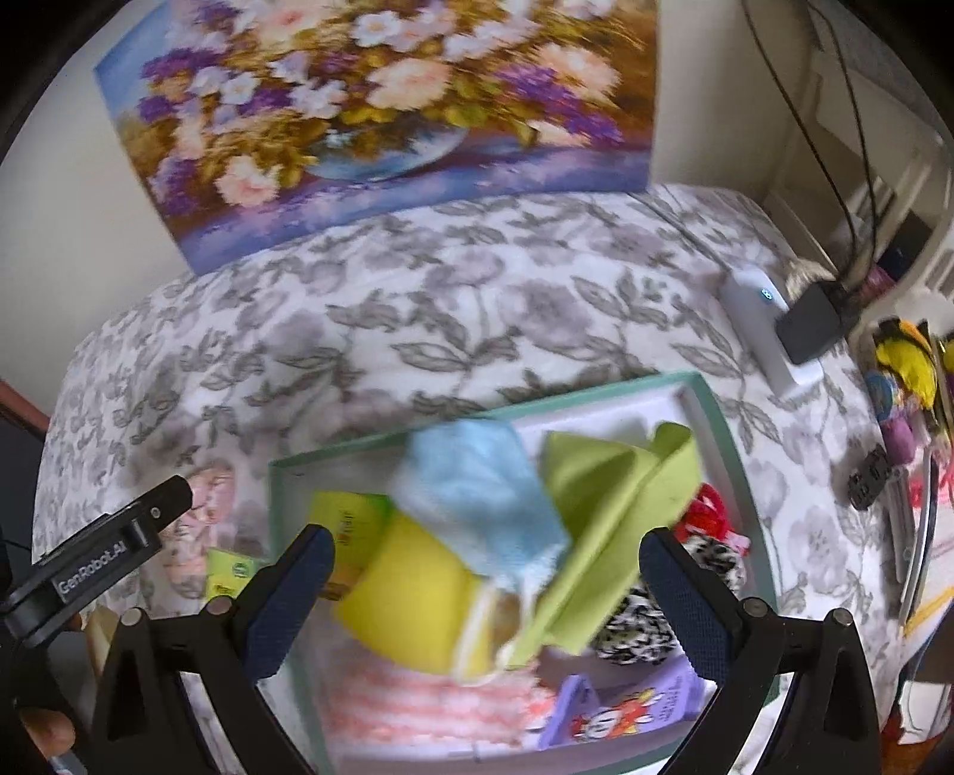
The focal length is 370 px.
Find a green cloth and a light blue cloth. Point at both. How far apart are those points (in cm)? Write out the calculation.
Green cloth: pixel (620, 501), depth ≈ 17.1 cm
Light blue cloth: pixel (477, 483), depth ≈ 15.0 cm
Difference across the image ≈ 7.2 cm
Depth difference = 17.1 - 15.0 = 2.1 cm
Distance = √(difference across the image² + depth difference²) = √(7.2² + 2.1²) = 7.5 cm
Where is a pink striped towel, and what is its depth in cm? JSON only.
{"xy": [429, 697], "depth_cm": 14.8}
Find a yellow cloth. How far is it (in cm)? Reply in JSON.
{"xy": [417, 590], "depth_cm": 14.8}
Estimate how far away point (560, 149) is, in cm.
28.8
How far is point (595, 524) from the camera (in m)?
0.17
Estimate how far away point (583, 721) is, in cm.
13.5
